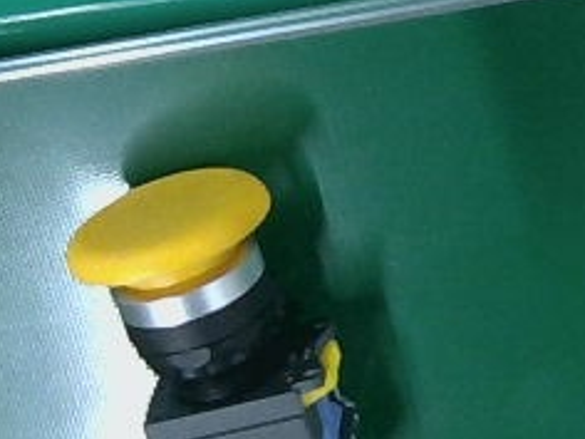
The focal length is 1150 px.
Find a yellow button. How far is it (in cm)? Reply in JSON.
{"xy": [172, 231], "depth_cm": 20.3}
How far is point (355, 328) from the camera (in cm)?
23.9
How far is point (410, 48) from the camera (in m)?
0.219
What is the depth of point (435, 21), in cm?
21.7
